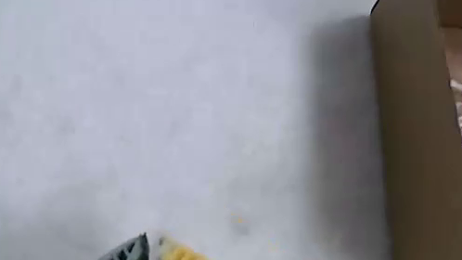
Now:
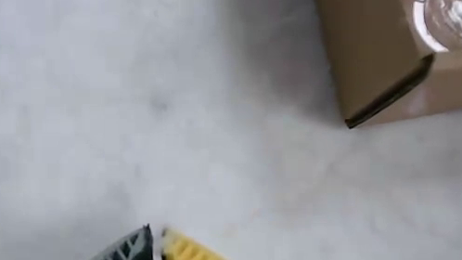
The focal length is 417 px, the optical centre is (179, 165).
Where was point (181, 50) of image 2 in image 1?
[268, 188]
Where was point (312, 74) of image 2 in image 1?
[374, 244]
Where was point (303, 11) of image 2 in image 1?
[376, 189]
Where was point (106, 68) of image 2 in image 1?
[202, 182]
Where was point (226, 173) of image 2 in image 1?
out of view
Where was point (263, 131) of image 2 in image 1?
out of view
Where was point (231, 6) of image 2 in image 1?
[317, 166]
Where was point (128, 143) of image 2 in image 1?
[204, 253]
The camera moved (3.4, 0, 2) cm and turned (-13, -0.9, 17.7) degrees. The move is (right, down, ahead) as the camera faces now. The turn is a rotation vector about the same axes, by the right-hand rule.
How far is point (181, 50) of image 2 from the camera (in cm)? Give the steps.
Same point in image 1: (268, 188)
Lens distortion: small
With the camera's turn undone = (268, 188) rotated by (13, 0.9, -17.7) degrees = (265, 64)
Shift in x = 265 - 181 = 84 px
Pixels from centre = 265 - 179 = 86 px
Depth = (focal length × move right - pixels from centre × move ahead) / shift = (417 × 3.4 - 86 × 2) / 84 = (1417.8 - 172) / 84 = 1245.8 / 84 = 14.8 cm
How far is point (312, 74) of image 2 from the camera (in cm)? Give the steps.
Same point in image 1: (374, 244)
Lens distortion: small
With the camera's turn undone = (374, 244) rotated by (13, 0.9, -17.7) degrees = (382, 86)
Shift in x = 382 - 312 = 70 px
Pixels from centre = 382 - 179 = 203 px
Depth = (focal length × move right - pixels from centre × move ahead) / shift = (417 × 3.4 - 203 × 2) / 70 = (1417.8 - 406) / 70 = 1011.8 / 70 = 14.5 cm
